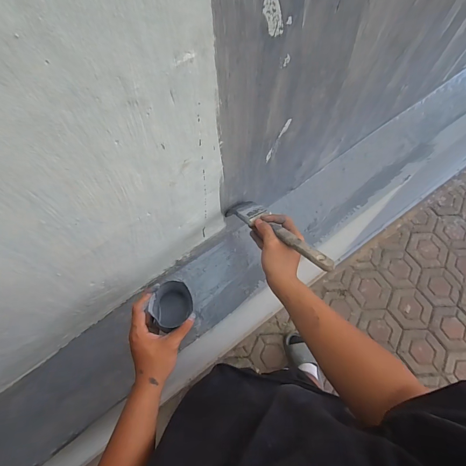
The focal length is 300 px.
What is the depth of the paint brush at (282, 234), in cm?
53.6
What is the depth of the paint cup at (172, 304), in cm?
50.7
